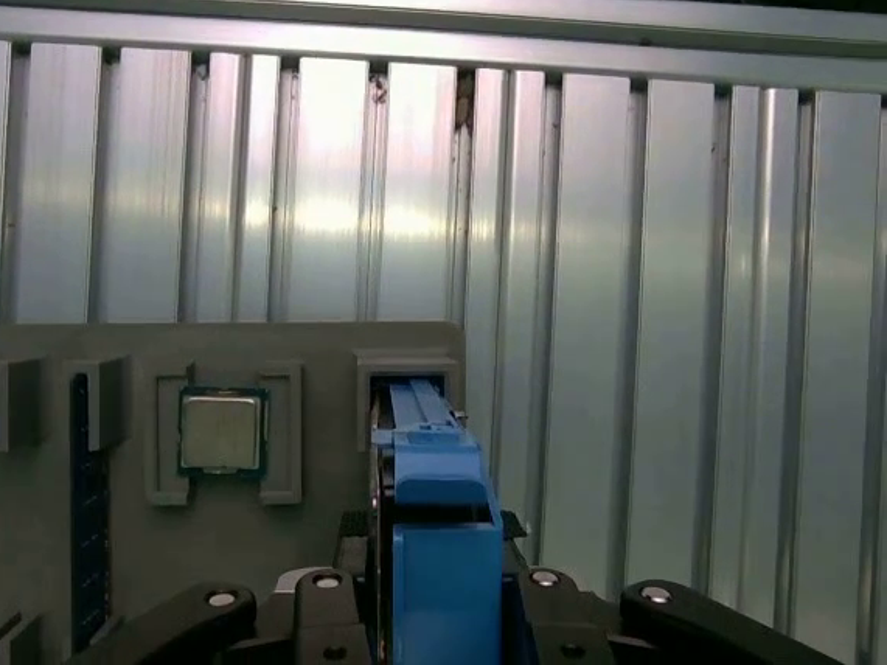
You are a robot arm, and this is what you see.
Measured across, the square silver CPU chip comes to 1.4 inches.
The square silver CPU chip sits 10.0 inches from the camera.
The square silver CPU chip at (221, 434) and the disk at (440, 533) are 6.3 inches apart.
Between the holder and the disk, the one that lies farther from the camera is the holder.
